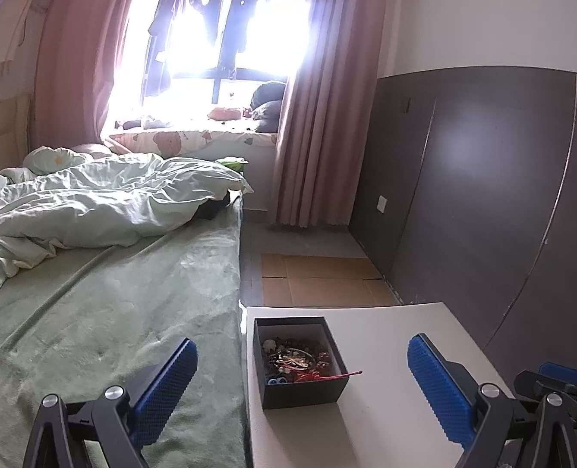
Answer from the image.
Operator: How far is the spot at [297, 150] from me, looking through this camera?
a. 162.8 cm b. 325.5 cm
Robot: a
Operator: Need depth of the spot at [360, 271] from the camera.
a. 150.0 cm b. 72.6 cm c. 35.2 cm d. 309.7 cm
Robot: a
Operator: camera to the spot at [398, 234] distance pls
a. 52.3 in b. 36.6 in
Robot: a
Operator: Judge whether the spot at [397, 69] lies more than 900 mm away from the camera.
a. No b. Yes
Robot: b
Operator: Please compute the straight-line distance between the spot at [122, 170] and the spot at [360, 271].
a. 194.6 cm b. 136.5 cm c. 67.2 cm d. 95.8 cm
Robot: b
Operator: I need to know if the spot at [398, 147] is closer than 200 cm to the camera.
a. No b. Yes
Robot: b
